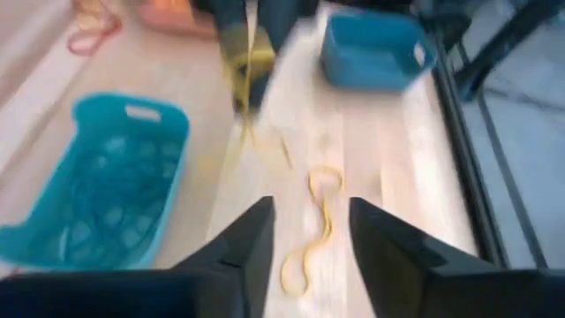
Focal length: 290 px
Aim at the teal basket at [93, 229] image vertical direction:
down
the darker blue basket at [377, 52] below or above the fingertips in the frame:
above
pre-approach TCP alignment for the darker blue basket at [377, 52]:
right 5.7 in; up 2.3 in
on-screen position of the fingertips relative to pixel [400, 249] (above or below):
above
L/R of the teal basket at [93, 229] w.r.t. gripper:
left
